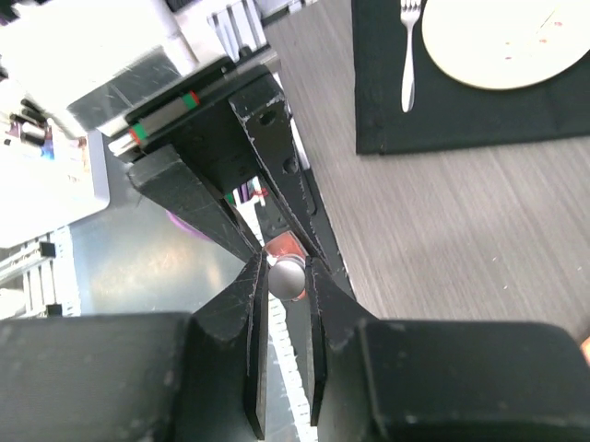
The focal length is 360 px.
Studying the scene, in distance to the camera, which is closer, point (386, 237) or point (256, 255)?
point (256, 255)

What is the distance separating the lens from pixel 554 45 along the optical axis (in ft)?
1.416

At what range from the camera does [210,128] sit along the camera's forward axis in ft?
0.510

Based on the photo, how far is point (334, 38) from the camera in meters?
0.549

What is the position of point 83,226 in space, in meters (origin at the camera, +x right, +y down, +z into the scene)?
(-0.384, 0.010, 0.647)

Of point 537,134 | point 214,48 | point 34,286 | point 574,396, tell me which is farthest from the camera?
point 34,286

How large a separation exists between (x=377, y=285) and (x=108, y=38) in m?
0.428

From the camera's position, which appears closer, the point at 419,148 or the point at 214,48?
the point at 214,48

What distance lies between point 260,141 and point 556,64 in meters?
0.451

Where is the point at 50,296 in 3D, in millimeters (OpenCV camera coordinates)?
(-444, 136, 644)

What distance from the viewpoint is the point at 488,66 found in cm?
45.3

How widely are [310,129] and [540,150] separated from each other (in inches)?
11.71

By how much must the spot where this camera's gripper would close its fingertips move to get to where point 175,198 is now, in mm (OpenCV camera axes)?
(-49, -27, 4)

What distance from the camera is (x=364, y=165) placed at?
49.9 cm

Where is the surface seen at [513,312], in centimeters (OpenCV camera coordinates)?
(25.0, 10.6, 41.1)

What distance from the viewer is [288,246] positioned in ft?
0.620

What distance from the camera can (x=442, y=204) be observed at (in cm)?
45.6

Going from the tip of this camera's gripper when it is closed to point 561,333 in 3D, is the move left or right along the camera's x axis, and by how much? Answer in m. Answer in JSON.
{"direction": "right", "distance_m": 0.028}

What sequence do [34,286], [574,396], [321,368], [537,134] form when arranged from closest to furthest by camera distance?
[574,396] → [321,368] → [537,134] → [34,286]

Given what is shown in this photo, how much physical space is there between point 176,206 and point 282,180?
5.1 cm

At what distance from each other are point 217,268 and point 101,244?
236mm

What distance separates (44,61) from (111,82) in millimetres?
14

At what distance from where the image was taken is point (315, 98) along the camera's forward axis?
1.775 ft

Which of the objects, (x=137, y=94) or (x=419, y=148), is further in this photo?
(x=419, y=148)

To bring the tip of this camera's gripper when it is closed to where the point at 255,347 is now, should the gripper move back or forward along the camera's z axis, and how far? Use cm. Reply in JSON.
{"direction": "back", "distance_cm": 7.7}

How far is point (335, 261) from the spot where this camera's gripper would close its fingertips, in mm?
347

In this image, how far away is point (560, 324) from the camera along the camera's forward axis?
1.295 feet
